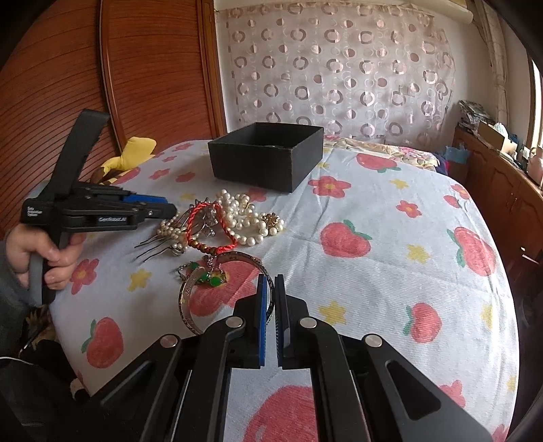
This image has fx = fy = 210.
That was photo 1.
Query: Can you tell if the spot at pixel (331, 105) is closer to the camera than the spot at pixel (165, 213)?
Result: no
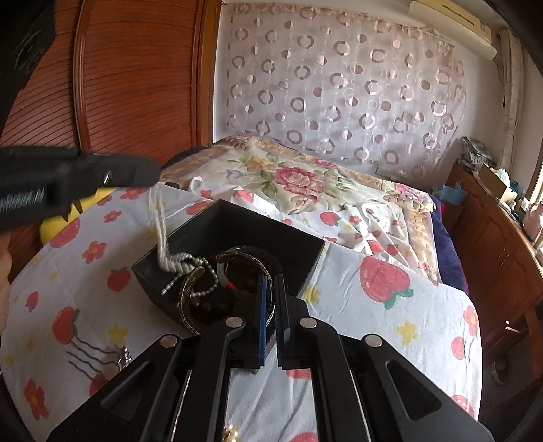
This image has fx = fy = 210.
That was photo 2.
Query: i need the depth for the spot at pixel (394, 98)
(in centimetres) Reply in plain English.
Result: The z-distance from the camera to the spot at pixel (394, 98) is 129.2cm.
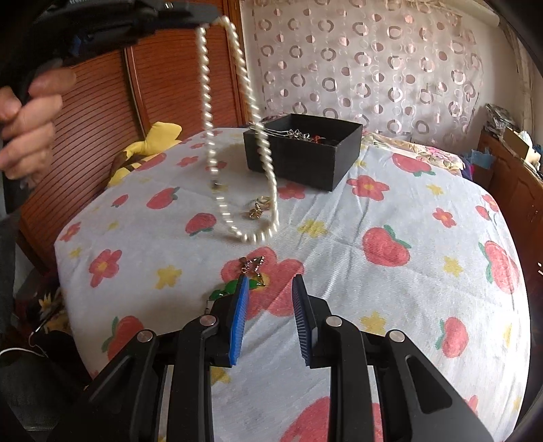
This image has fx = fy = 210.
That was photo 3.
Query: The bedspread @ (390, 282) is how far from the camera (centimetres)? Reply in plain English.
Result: The depth of the bedspread @ (390, 282) is 14.4cm.
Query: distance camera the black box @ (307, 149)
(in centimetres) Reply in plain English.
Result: The z-distance from the camera to the black box @ (307, 149) is 21.5cm.
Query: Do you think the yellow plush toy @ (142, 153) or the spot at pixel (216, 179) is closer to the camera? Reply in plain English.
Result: Comparing the yellow plush toy @ (142, 153) with the spot at pixel (216, 179), the nearer to the camera is the spot at pixel (216, 179).
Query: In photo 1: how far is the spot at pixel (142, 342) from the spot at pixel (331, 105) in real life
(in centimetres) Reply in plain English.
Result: From the spot at pixel (331, 105) to the spot at pixel (142, 342) it is 216.7cm.
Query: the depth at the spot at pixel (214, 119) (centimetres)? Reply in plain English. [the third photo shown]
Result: The picture puts the spot at pixel (214, 119) at a depth of 110.5cm.
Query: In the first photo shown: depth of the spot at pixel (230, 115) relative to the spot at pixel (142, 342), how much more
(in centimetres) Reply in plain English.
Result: Behind the spot at pixel (142, 342), at a greater camera distance, sits the spot at pixel (230, 115), by 202.7cm.
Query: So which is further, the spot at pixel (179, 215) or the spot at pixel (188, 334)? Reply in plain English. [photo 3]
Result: Comparing how far the spot at pixel (179, 215) and the spot at pixel (188, 334) are from the camera, the farther is the spot at pixel (179, 215).
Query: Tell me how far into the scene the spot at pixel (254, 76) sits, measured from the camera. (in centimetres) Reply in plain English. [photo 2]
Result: The z-distance from the camera to the spot at pixel (254, 76) is 160.5cm.
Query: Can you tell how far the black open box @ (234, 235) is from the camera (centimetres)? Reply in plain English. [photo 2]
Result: The black open box @ (234, 235) lies at roughly 23.8cm from the camera.
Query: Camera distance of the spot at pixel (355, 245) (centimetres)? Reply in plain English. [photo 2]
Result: In camera coordinates, the spot at pixel (355, 245) has a depth of 61.0cm.
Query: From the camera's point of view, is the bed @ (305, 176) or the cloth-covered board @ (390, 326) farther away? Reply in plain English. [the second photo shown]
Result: Measured from the camera, the farther of the cloth-covered board @ (390, 326) and the bed @ (305, 176) is the bed.
